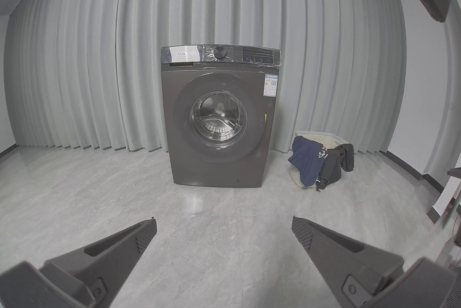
Query: the dark grey front-loading washing machine, width
Use centimeters.
Result: 58.4 centimeters
Query: Determine whether the basket or the navy garment at (309, 154) is closer to the camera.
Result: The navy garment
Query: I'd like the distance from the camera to the dark grey front-loading washing machine. Use centimeters.
Result: 69.4 centimeters
